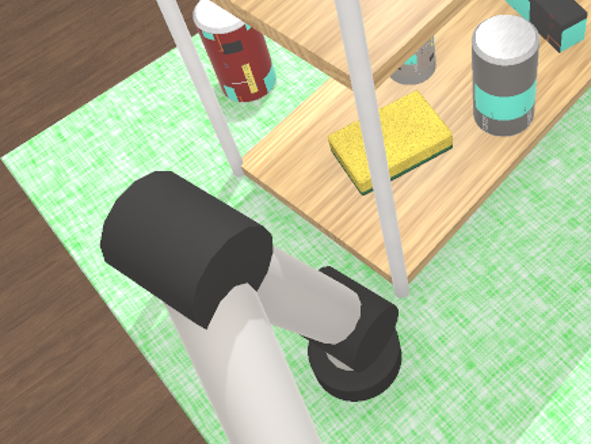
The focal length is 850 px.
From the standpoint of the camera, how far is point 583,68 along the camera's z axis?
91.4cm

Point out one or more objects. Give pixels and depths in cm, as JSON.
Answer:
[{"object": "can", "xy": [504, 74], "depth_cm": 79.7}, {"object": "sponge", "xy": [403, 140], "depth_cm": 87.6}]

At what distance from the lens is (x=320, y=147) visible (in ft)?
3.03

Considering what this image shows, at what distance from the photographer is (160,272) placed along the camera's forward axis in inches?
18.18

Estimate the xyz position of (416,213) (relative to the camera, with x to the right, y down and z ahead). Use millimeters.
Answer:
(123, -8, 858)

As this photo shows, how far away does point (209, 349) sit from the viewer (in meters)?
0.48

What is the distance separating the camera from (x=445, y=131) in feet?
2.86

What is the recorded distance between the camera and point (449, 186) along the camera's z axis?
867mm

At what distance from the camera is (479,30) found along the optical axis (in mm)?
810

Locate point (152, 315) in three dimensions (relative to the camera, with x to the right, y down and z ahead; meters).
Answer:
(-0.141, 0.093, 0.875)

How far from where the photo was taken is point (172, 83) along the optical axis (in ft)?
3.40
